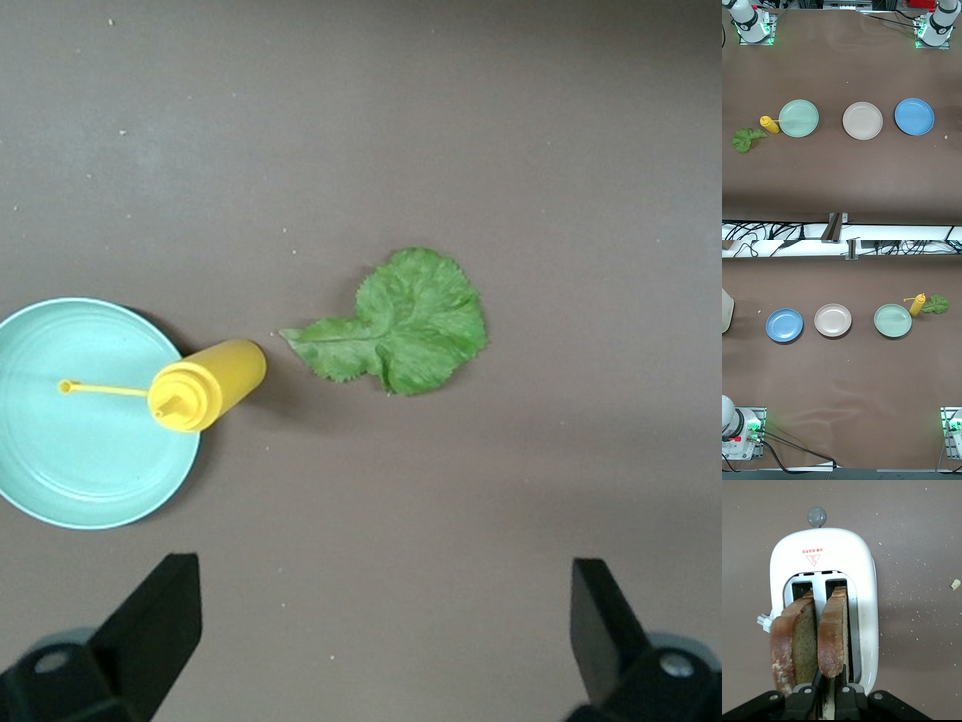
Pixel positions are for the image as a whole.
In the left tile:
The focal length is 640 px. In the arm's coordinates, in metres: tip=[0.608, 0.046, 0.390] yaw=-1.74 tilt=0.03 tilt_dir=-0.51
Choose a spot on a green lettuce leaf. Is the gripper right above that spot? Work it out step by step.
Green lettuce leaf: at (405, 326)
Spot straight below the gripper: (409, 373)
Offset right in the image ≈ -0.004 m
Offset up in the image ≈ 0.041 m
Image right, in the arm's axes = (cos(yaw), sin(yaw)) = (cos(-1.74), sin(-1.74)) = (-0.168, -0.986)
Image up, in the arm's axes = (-sin(yaw), cos(yaw)) = (0.986, -0.168)
Move = offset right × image right + offset up × image up = -0.004 × (-0.168, -0.986) + 0.041 × (0.986, -0.168) = (0.041, -0.003) m
New position = tip + move = (0.608, 0.046) + (0.041, -0.003) = (0.649, 0.043) m
Length of the move = √(0.041² + (-0.003)²) = 0.041 m
Lined up (within 0.02 m)? 0.041 ≥ 0.02, so no
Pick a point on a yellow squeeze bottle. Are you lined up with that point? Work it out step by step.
Yellow squeeze bottle: at (208, 384)
Spot straight below the gripper: (409, 373)
Offset right in the image ≈ -0.135 m
Offset up in the image ≈ 0.010 m
Image right, in the arm's axes = (cos(yaw), sin(yaw)) = (cos(-1.74), sin(-1.74)) = (-0.168, -0.986)
Image up, in the arm's axes = (-sin(yaw), cos(yaw)) = (0.986, -0.168)
Move = offset right × image right + offset up × image up = -0.135 × (-0.168, -0.986) + 0.010 × (0.986, -0.168) = (0.033, 0.131) m
New position = tip + move = (0.608, 0.046) + (0.033, 0.131) = (0.641, 0.177) m
Length of the move = √(0.033² + 0.131²) = 0.135 m
Lined up (within 0.02 m)? 0.135 ≥ 0.02, so no
